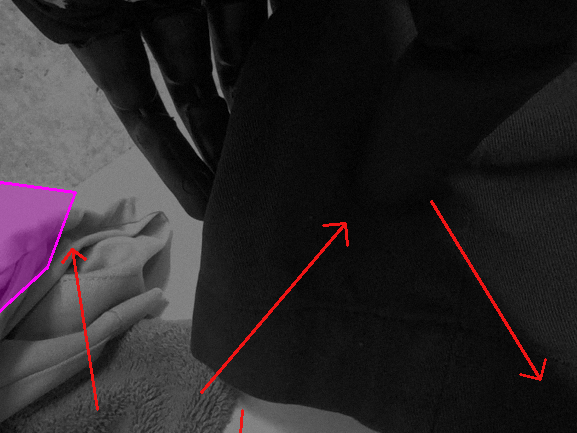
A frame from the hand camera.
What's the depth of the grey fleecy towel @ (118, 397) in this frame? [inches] about 6.4 inches
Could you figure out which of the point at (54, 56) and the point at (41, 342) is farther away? the point at (54, 56)
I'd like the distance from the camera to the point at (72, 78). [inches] about 20.6 inches
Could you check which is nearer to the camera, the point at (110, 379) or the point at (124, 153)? the point at (110, 379)
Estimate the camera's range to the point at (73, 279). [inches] about 7.5 inches
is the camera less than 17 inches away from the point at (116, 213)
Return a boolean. true
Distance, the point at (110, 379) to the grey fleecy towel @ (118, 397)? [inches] about 0.5 inches
